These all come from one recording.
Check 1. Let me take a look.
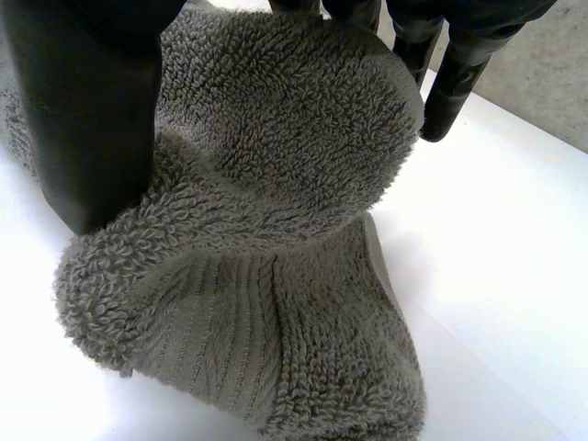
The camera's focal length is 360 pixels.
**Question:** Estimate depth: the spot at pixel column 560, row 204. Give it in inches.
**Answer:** 15.8 in

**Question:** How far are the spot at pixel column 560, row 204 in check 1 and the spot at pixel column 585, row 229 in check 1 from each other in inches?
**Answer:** 1.5 in

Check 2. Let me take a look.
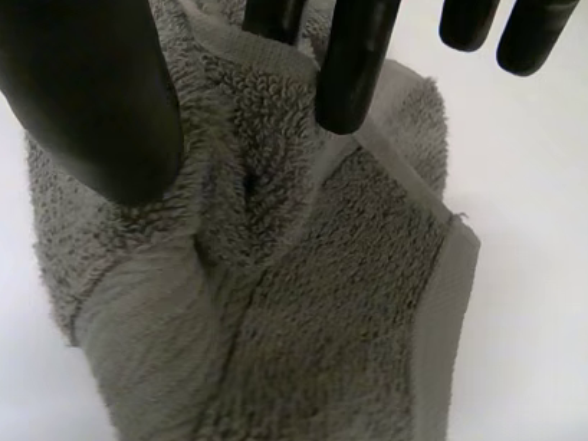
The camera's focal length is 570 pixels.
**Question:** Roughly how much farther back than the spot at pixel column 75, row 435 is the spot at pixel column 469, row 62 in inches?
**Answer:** 8.1 in

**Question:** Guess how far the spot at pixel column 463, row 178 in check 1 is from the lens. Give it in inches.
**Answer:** 15.0 in

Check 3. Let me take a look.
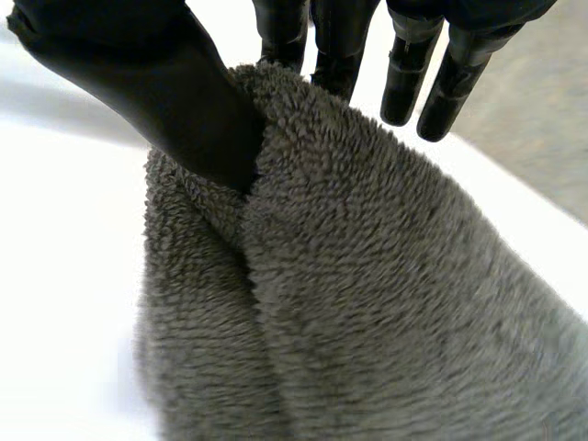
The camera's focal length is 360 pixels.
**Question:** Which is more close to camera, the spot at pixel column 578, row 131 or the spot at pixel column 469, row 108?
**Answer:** the spot at pixel column 578, row 131

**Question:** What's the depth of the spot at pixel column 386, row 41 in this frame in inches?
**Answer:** 28.6 in

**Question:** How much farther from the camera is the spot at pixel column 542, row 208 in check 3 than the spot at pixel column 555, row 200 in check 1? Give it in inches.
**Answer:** 7.2 in

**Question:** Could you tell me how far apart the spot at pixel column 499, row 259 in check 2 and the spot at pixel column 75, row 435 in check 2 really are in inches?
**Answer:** 8.9 in

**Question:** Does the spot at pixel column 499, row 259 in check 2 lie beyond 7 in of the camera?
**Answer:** yes

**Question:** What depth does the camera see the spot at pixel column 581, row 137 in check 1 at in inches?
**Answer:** 22.0 in

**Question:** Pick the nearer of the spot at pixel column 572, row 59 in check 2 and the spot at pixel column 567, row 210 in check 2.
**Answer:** the spot at pixel column 567, row 210 in check 2

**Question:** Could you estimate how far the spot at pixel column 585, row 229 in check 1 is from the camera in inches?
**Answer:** 14.9 in

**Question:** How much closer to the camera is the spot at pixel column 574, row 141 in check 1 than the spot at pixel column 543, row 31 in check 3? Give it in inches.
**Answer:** 3.5 in

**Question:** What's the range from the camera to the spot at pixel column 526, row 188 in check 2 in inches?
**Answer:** 13.9 in

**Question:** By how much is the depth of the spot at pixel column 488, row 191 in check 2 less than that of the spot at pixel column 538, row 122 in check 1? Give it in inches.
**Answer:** 9.7 in

